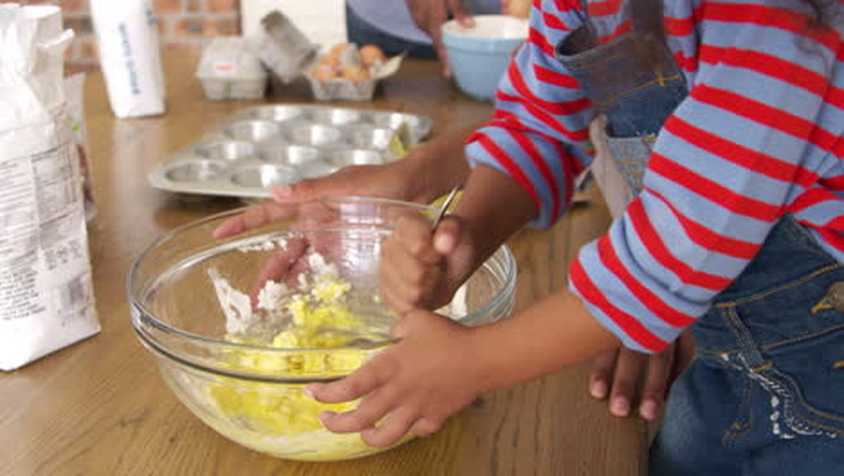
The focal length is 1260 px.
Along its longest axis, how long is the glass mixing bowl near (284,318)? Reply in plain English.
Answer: Estimated 275 mm.
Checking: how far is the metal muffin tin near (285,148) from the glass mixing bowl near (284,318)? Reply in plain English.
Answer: The distance is about 336 mm.
